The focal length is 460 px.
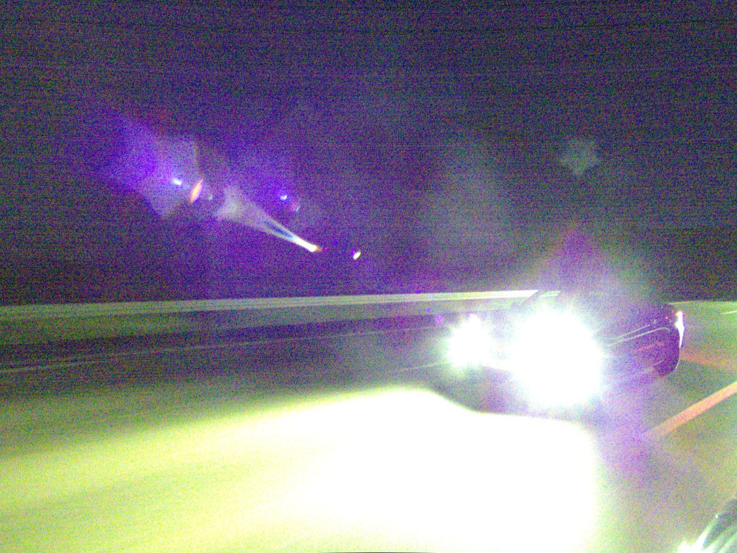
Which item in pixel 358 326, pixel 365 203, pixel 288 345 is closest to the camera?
pixel 288 345

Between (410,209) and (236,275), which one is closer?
(236,275)

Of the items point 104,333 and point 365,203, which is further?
point 365,203

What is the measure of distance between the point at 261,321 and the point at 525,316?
366 inches

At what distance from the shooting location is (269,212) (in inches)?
815

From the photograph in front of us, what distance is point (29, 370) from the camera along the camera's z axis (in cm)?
738

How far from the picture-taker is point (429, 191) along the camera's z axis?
21.4 meters

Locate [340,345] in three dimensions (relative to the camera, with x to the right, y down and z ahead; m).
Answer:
(-0.59, 1.41, 9.73)

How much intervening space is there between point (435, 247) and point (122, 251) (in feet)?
44.3

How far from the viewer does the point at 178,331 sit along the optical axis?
12732 millimetres

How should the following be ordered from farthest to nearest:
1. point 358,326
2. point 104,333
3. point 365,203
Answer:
point 365,203 > point 358,326 > point 104,333

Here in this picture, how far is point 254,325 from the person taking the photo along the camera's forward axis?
45.3ft

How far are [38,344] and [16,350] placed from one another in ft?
2.07

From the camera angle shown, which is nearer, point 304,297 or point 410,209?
point 304,297

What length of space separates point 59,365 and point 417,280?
15.7m

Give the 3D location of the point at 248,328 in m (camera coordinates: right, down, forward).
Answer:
(-3.43, 1.42, 13.14)

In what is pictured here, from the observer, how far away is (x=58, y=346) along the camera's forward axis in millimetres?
9726

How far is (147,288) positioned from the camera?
15.9m

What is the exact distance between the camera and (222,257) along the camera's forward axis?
18758 millimetres

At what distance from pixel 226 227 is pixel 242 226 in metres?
2.14

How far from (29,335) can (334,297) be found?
8372 millimetres

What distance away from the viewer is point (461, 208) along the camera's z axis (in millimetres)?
24490

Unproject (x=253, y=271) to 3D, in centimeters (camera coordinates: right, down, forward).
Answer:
(-451, -21, 1808)
